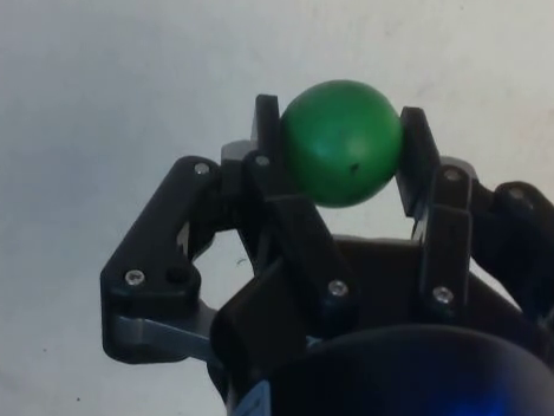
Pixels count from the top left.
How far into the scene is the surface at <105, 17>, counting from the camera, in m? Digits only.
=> 0.414
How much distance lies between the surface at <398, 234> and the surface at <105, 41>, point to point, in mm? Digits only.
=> 232
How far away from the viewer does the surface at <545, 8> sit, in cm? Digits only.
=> 41.1
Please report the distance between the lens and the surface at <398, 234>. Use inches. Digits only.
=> 19.7
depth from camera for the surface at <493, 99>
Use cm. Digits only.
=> 44.3
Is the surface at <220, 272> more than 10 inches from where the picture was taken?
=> Yes
